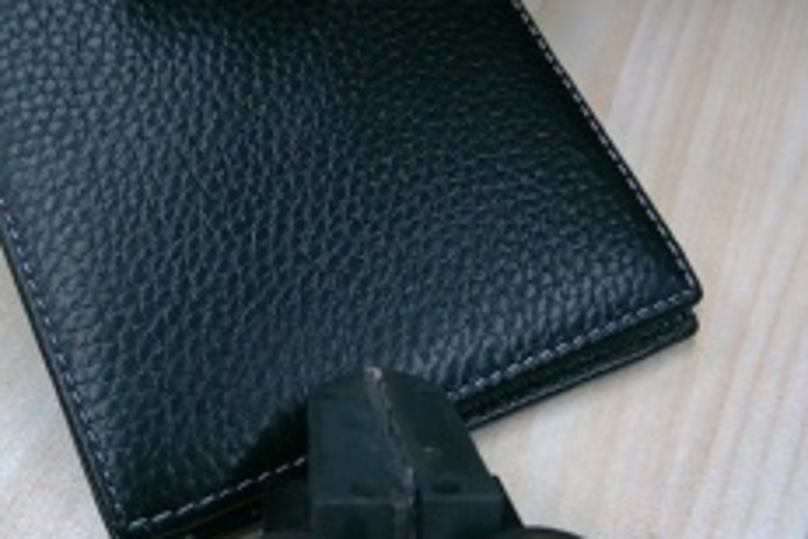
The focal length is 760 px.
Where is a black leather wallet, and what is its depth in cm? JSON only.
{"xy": [309, 183], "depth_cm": 11.1}
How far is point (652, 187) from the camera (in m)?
0.148
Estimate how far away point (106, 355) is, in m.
0.099
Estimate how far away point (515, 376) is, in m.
0.113
